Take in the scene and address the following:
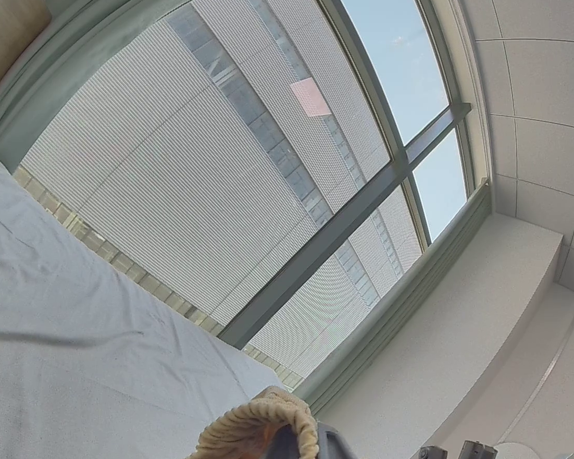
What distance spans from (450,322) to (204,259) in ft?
6.283

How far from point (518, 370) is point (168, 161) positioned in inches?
122.09

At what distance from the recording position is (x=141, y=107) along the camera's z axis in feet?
3.374

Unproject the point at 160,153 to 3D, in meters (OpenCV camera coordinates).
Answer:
(-0.540, -0.340, 1.119)

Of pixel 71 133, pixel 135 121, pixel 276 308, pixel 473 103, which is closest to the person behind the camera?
pixel 71 133

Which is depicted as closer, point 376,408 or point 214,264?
point 214,264

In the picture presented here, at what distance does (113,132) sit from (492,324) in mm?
2641

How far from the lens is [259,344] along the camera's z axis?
1565 millimetres

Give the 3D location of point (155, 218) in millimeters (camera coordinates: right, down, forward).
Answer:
(-590, -67, 1164)

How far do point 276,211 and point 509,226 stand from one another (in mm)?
2307

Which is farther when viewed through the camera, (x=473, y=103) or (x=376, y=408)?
(x=473, y=103)

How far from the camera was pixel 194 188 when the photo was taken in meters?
1.234

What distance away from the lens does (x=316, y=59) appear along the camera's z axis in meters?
1.382

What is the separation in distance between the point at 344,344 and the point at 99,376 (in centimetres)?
169.0

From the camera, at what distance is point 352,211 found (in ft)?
5.488

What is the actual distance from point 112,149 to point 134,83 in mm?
284

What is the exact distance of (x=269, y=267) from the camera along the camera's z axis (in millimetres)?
1564

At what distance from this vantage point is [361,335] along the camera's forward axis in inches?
71.33

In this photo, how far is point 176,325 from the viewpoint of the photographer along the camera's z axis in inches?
39.28

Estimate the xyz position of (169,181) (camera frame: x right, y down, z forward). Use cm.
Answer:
(-51.8, -22.5, 116.5)

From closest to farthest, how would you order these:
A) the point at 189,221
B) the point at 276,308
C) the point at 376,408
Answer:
the point at 189,221
the point at 276,308
the point at 376,408

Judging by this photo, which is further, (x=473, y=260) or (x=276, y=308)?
(x=473, y=260)

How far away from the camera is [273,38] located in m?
1.239
